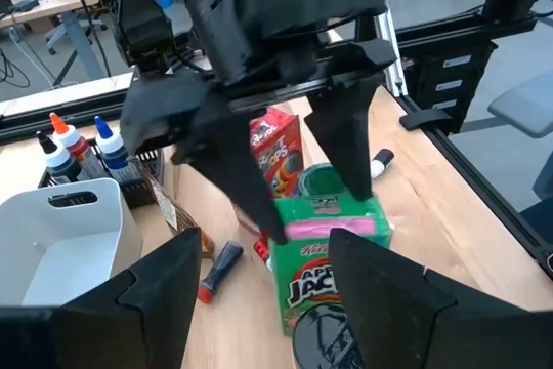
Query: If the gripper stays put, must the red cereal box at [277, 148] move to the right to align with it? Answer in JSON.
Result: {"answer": false}
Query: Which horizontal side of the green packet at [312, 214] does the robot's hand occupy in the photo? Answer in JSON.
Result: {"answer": "left"}
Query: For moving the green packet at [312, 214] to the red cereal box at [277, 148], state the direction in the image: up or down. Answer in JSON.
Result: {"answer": "up"}
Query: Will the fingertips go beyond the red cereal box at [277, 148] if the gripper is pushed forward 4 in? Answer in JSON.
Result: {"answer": false}
